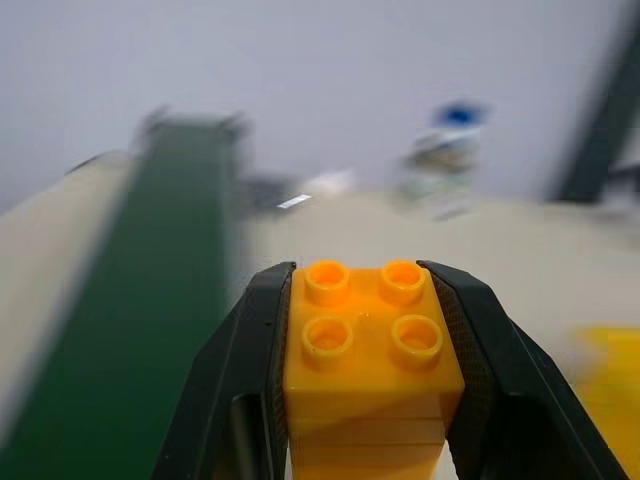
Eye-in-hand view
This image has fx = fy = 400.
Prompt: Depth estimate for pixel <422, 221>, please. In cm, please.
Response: About 49.0 centimeters from the camera.

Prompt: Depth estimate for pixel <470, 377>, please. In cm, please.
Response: About 6.5 centimeters from the camera.

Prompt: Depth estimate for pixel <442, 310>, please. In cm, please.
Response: About 7.7 centimeters from the camera.

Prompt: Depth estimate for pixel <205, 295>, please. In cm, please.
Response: About 19.5 centimeters from the camera.

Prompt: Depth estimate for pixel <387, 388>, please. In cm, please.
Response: About 6.6 centimeters from the camera.

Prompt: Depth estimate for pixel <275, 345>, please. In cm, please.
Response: About 6.6 centimeters from the camera.

